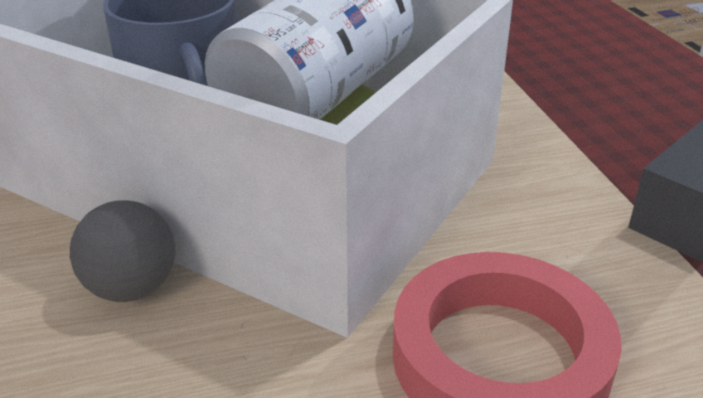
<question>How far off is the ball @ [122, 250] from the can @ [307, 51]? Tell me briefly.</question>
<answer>The ball @ [122, 250] lies at a distance from the can @ [307, 51] of about 13.9 centimeters.</answer>
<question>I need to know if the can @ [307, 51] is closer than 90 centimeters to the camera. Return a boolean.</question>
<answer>true</answer>
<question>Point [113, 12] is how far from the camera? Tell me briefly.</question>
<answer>The camera sees point [113, 12] at a depth of 53.3 centimeters.</answer>
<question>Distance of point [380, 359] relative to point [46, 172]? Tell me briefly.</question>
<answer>The 3D distance between point [46, 172] and point [380, 359] comes to 24.5 centimeters.</answer>
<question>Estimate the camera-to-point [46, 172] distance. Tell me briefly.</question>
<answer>From the lens, point [46, 172] is about 47.8 centimeters away.</answer>
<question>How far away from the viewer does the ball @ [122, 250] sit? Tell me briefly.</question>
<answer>The depth of the ball @ [122, 250] is 39.2 centimeters.</answer>
